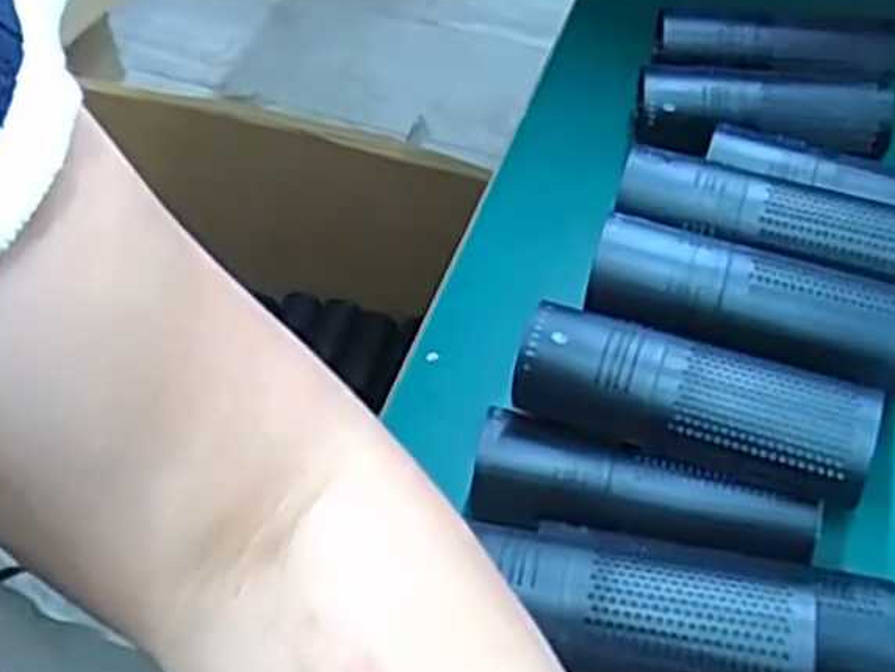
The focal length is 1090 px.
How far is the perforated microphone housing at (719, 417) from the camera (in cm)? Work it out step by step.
Endpoints: (516, 357), (873, 456)
Actual span ≈ 17.2 cm
Span in the image = √((873 - 516)² + (456 - 357)²) = 370 px
Depth = focal length × actual span / span in the image = 1090 × 17.2 / 370 = 50.7 cm
